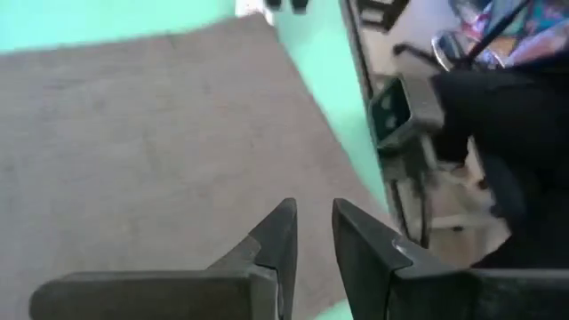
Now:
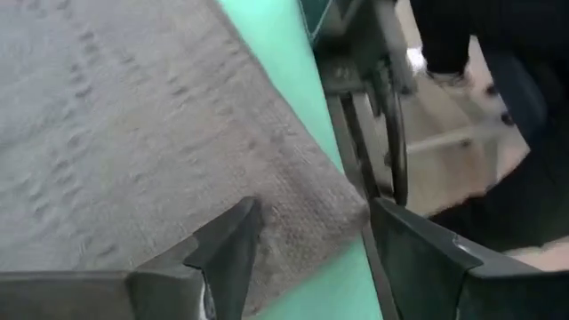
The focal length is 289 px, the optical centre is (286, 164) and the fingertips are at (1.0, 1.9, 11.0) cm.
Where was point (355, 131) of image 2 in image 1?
[397, 203]
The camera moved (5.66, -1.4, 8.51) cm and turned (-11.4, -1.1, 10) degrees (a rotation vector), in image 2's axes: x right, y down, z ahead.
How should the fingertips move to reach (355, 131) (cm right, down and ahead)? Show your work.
Same point in image 1: (397, 203)
Lens distortion: small
Corrected for the turn = (397, 203) rotated by (11.4, 1.1, -10) degrees = (403, 125)
Parallax in x = 403 - 355 = 48 px
Pixels from centre = 403 - 286 = 117 px
Depth = (focal length · move right - pixels from centre · move ahead) / parallax = (289 · 5.66 - 117 · 8.51) / 48 = (1635.74 - 995.67) / 48 = 640.07 / 48 = 13.3 cm
Right of the camera = (x - centre x) · depth / focal length = (355 - 286) · 13.3 / 289 = 3.2 cm
Down from the camera = (y - centre y) · depth / focal length = (131 - 164) · 13.3 / 289 = -1.5 cm
Offset = (right, down, depth) - fingertips = (3.2, -1.5, 13.3) - (1.0, 1.9, 11.0) = (2.2, -3.4, 2.3) cm
If I closed now, would that point be between the fingertips? no
